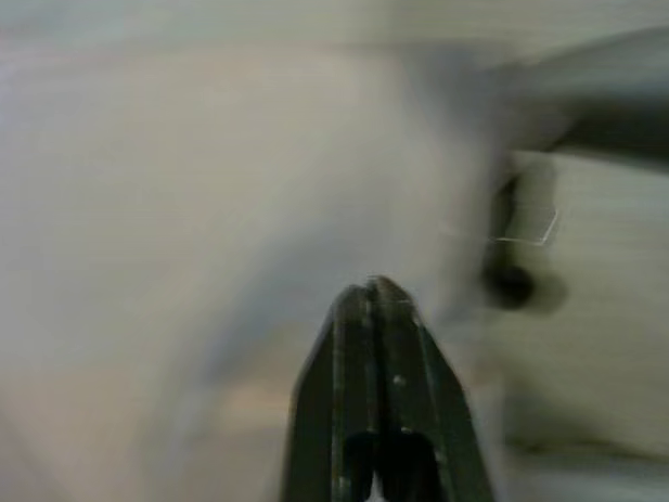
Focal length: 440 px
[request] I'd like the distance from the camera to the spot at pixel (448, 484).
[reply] 6.0 cm.
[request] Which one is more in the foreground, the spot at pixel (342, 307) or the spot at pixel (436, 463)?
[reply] The spot at pixel (436, 463) is the nearer one.
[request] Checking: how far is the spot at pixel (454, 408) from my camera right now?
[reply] 7.0 cm or so.
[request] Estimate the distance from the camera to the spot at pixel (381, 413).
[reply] I'd say 7.0 cm.
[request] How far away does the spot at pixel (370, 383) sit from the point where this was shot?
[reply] 7.3 cm from the camera.
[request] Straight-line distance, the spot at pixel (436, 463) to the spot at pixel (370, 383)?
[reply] Estimated: 1.6 cm.
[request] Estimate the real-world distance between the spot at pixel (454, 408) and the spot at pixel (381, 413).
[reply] I'd say 1.2 cm.
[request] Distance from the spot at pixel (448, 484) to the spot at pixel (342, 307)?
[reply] 4.0 cm or so.
